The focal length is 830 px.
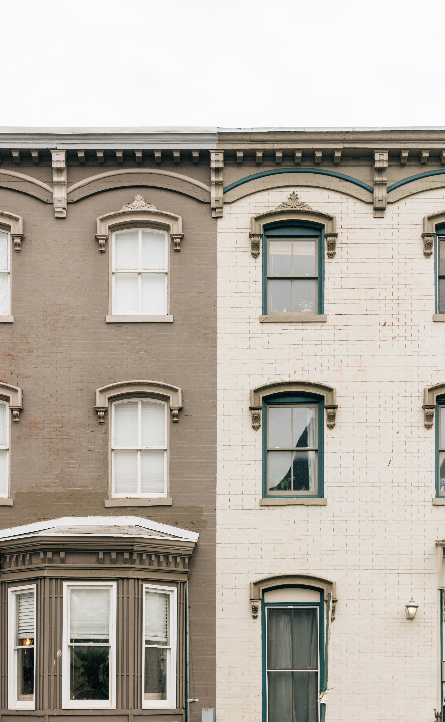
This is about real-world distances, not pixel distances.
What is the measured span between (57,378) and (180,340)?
249 cm

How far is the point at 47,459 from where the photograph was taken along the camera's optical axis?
51.7ft

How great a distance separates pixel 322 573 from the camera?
1534 centimetres

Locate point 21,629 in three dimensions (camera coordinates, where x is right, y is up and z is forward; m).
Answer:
(-3.53, -4.73, 14.62)

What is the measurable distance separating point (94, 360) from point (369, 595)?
267 inches

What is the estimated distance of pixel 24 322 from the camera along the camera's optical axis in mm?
16188

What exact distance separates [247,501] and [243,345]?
9.74ft

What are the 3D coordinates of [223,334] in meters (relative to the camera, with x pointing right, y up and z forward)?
(0.01, 0.52, 16.14)

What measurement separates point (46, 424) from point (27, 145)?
5.51 meters

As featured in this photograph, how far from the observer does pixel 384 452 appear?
621 inches

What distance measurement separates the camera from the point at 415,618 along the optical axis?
49.8 feet

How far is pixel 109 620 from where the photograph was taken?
1438 cm

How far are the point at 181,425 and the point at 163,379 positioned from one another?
3.06ft

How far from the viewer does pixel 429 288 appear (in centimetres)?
1627

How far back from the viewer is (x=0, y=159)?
655 inches

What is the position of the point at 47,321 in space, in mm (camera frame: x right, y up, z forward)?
(-3404, 764, 16188)

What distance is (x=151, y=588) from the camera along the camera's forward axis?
1470 centimetres

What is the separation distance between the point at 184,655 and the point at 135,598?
1501 millimetres
